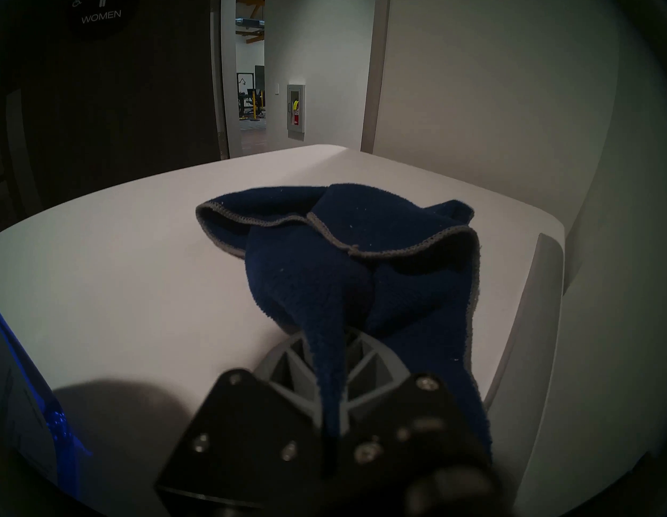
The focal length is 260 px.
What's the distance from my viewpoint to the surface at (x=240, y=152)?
I'd estimate 51.1 inches.

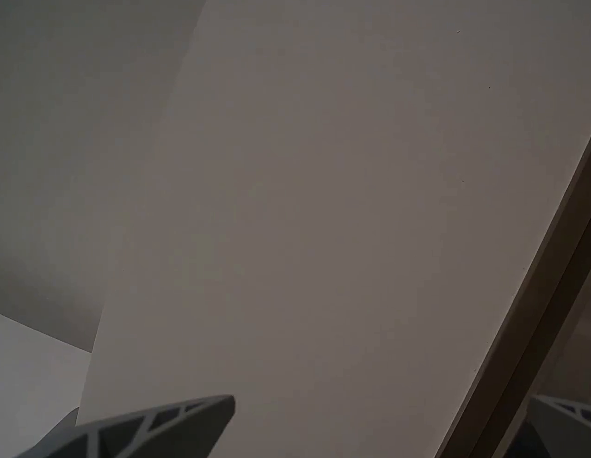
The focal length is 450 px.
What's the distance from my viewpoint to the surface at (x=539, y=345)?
I'd estimate 11.1 inches.

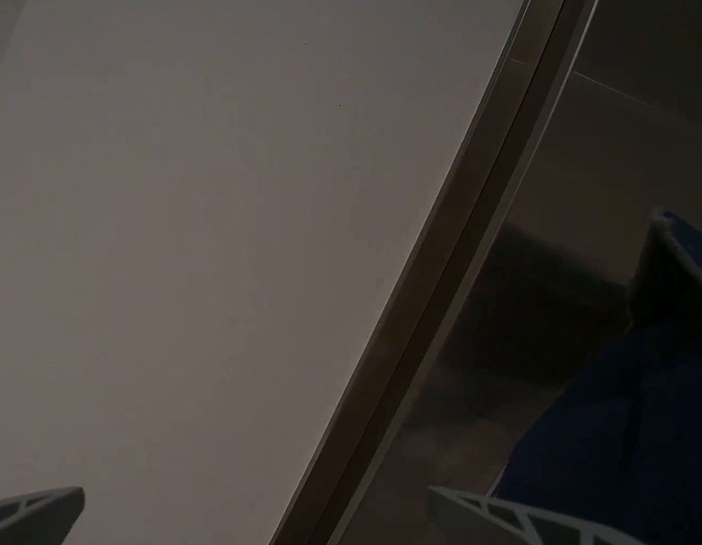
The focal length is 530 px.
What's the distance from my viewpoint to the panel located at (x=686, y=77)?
I'd estimate 13.2 inches.

